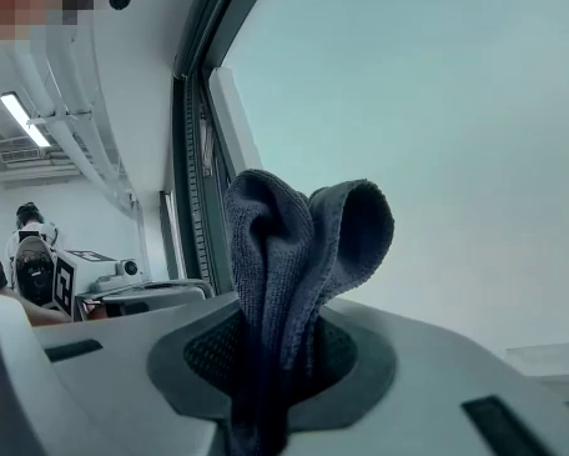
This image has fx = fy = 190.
Say the depth of the spot at pixel (215,261).
A) 8.9 inches B) 5.0 inches C) 16.0 inches D) 2.8 inches
Answer: C) 16.0 inches
Say the depth of the spot at pixel (283,151).
A) 7.1 inches B) 13.6 inches
Answer: B) 13.6 inches
Say the depth of the spot at pixel (330,168).
A) 11.2 inches B) 19.6 inches
Answer: A) 11.2 inches
Say the depth of the spot at pixel (427,314).
A) 15.7 inches B) 9.0 inches
Answer: B) 9.0 inches
Say the depth of the spot at pixel (220,115).
A) 16.3 inches B) 26.2 inches C) 42.0 inches
Answer: A) 16.3 inches
Say the depth of the spot at pixel (399,69).
A) 6.1 inches B) 3.8 inches
Answer: A) 6.1 inches
